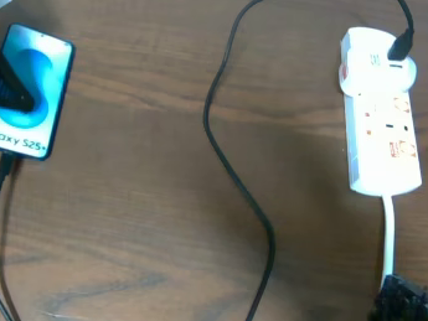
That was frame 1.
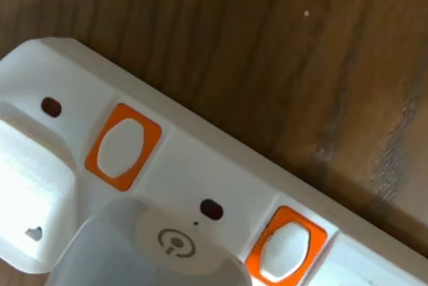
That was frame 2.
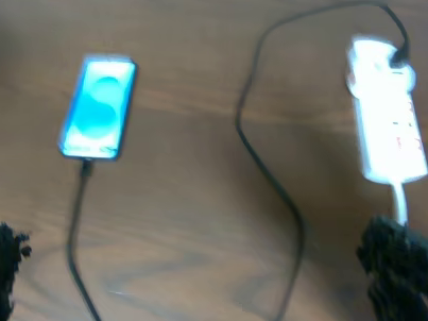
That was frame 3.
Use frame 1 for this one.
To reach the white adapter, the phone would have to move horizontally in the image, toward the right.
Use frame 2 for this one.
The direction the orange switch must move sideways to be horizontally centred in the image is right.
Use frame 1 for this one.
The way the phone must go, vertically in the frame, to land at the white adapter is up.
